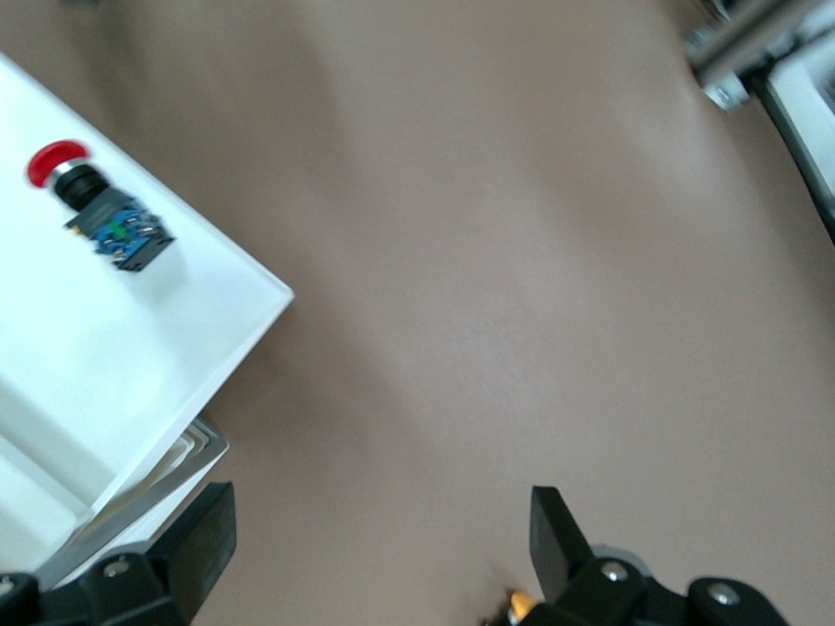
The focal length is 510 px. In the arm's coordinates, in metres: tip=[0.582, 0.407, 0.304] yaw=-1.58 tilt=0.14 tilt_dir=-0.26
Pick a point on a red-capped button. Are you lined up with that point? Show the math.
Red-capped button: pixel (61, 150)
Going straight down, the gripper lands at: (394, 386)
Offset right in the picture ≈ -0.189 m
Offset up in the picture ≈ 0.160 m
Picture right, in the arm's axes = (cos(yaw), sin(yaw)) = (cos(-1.58), sin(-1.58)) = (-0.009, -1.000)
Picture up, in the arm's axes = (-sin(yaw), cos(yaw)) = (1.000, -0.009)
Move = offset right × picture right + offset up × picture up = -0.189 × (-0.009, -1.000) + 0.160 × (1.000, -0.009) = (0.162, 0.188) m
Target = tip + move = (0.582, 0.407) + (0.162, 0.188) = (0.744, 0.595) m
Distance to move = √(0.162² + 0.188²) = 0.248 m
Lined up (within 0.02 m)? 0.248 ≥ 0.02, so no
